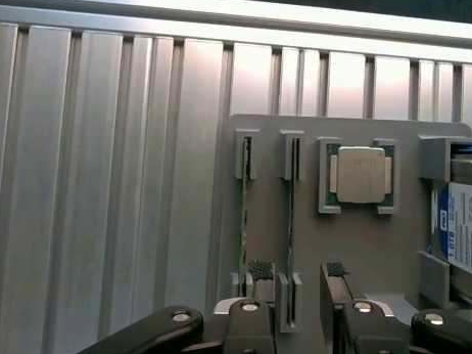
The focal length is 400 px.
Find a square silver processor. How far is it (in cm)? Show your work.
Pixel: (362, 180)
Edges: (361, 147), (361, 203)
Size in pixels = 203 - 147 = 56 px
Actual size: about 4.3 cm
Depth = focal length * actual size / size in pixels = 400 * 4.3 / 56 = 30.7 cm
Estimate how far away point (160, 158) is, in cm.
31.6
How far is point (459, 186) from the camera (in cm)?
28.7
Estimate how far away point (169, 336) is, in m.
0.091
